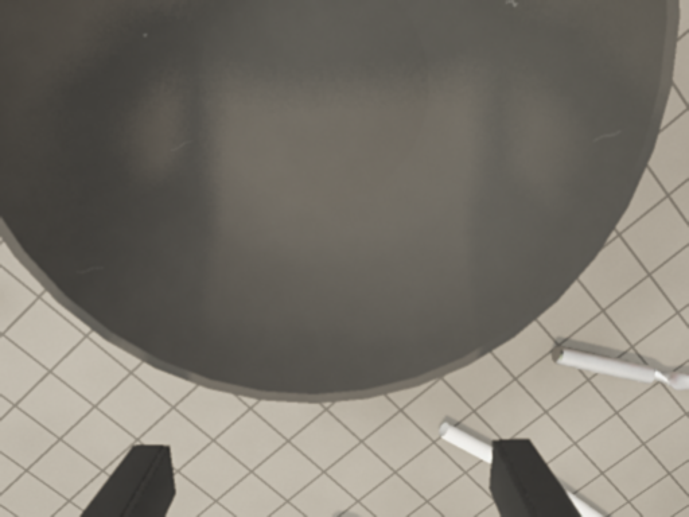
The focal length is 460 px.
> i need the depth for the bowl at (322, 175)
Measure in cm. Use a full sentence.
From the viewpoint of this photo, the bowl at (322, 175) is 15.3 cm away.
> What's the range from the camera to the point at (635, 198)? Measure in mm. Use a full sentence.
The point at (635, 198) is at a depth of 164 mm.
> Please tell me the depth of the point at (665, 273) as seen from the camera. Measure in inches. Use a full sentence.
The point at (665, 273) has a depth from the camera of 6.8 in.
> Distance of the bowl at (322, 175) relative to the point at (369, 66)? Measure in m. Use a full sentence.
The distance separating the point at (369, 66) and the bowl at (322, 175) is roughly 0.037 m.
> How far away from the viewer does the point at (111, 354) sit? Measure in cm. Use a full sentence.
Seen from the camera, the point at (111, 354) lies at a depth of 17.2 cm.
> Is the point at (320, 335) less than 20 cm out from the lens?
yes
